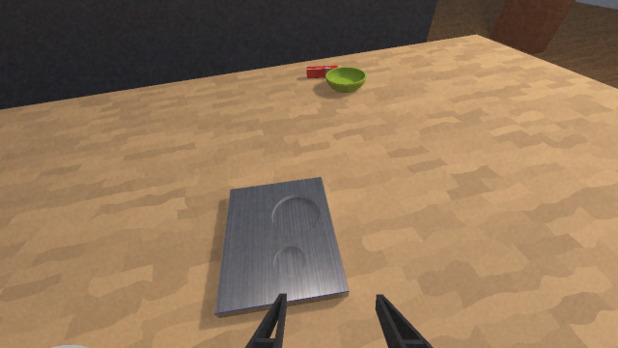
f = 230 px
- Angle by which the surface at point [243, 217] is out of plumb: 90°
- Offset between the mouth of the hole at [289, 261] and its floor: 4 mm
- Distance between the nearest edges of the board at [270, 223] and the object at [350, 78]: 172 mm
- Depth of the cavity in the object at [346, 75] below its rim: 13 mm
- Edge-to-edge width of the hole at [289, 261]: 23 mm
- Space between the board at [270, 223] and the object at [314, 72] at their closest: 231 mm
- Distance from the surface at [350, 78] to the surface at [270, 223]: 279 mm
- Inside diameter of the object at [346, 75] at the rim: 55 mm
